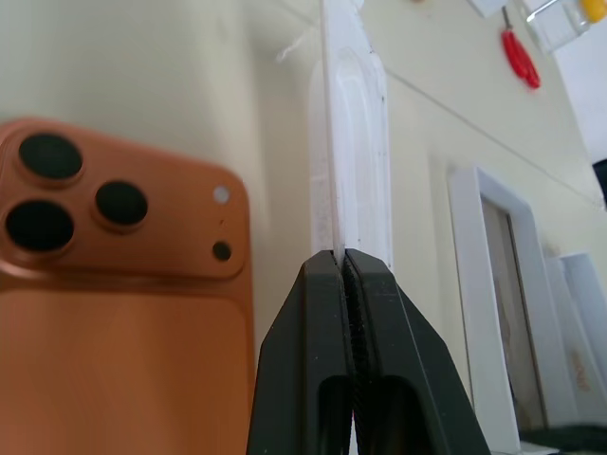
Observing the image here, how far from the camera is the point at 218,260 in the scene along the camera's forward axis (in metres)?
0.125

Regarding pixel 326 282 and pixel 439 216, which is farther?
pixel 439 216

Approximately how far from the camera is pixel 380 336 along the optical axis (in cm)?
6.3

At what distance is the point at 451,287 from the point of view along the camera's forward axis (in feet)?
0.822

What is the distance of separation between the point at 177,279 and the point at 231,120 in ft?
0.271

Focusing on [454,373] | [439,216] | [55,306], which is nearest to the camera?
[454,373]

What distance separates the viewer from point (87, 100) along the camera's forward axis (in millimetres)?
128

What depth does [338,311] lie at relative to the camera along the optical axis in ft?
0.221

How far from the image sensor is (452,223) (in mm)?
272

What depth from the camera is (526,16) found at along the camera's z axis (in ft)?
2.004

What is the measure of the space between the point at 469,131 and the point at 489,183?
7.9 cm

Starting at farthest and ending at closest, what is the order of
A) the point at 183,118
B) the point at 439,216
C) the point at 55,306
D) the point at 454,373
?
1. the point at 439,216
2. the point at 183,118
3. the point at 55,306
4. the point at 454,373

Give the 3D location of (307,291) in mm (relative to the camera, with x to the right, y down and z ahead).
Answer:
(1, 12, 71)

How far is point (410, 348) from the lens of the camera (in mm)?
62

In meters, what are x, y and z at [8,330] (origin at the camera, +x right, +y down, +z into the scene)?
(-0.071, 0.024, 0.088)

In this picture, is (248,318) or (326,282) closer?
(326,282)

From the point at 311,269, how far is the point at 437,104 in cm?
28.7

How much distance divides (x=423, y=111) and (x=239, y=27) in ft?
0.553

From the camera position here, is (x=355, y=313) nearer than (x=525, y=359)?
Yes

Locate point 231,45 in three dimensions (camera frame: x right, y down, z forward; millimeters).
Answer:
(-35, -89, 180)

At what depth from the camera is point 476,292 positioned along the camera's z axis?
24.2cm

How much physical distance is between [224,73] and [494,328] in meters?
0.211

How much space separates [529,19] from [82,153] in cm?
73.5
